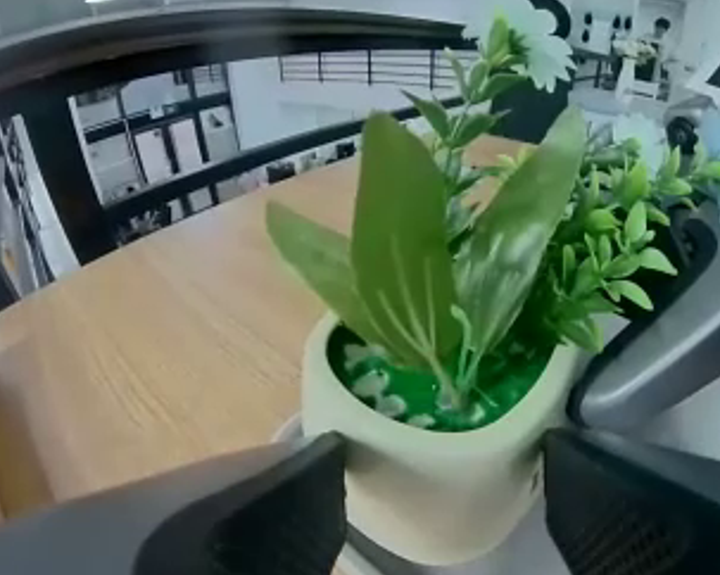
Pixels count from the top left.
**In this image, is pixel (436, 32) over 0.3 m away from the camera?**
yes

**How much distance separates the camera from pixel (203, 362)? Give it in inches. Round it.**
about 11 in

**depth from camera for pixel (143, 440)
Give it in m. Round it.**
about 0.22 m

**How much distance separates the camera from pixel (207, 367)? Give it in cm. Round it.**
about 27 cm

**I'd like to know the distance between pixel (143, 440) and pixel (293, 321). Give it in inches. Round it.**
about 5 in

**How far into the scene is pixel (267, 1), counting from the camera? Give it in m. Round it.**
about 6.16 m

